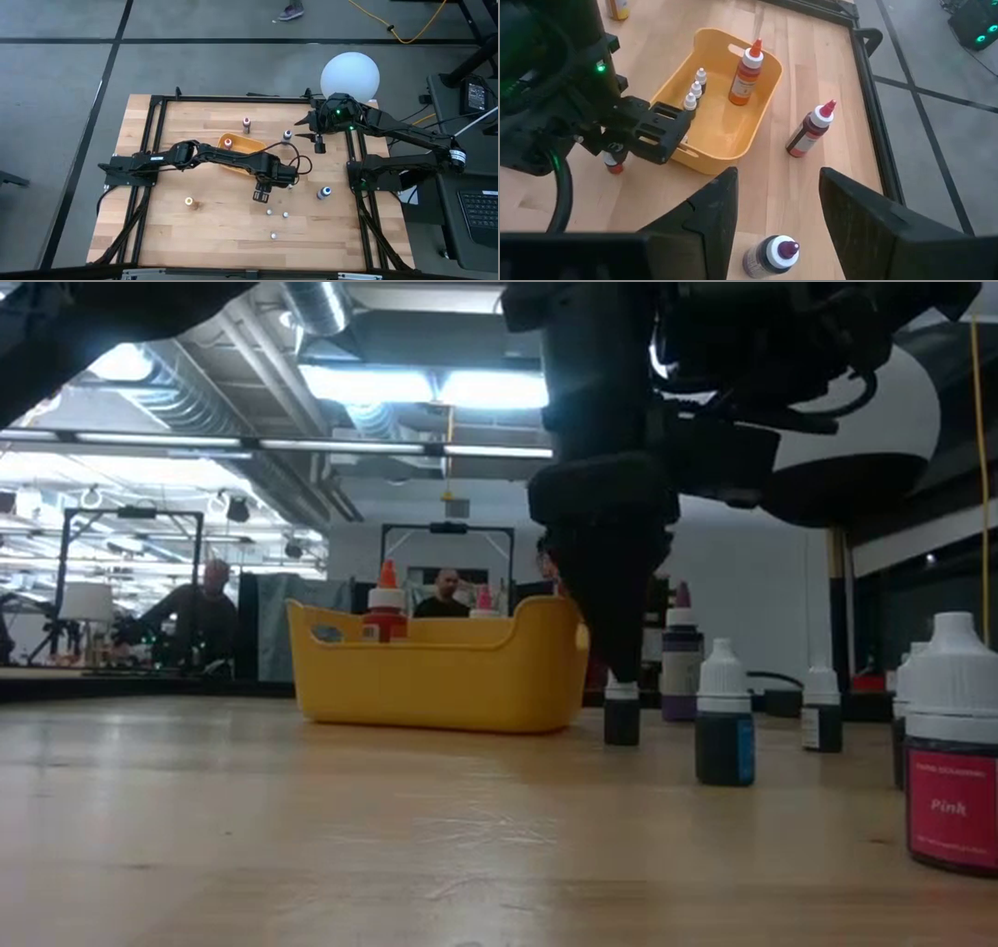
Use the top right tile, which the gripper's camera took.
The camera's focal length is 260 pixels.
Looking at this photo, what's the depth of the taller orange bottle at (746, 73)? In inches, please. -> Roughly 14.6 in
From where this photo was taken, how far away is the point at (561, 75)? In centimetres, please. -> Roughly 16.3 cm
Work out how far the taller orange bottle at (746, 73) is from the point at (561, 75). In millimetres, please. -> Roughly 243 mm
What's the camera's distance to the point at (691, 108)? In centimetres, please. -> Roughly 36.8 cm
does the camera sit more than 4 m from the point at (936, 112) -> No
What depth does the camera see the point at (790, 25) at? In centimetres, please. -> Roughly 60.0 cm
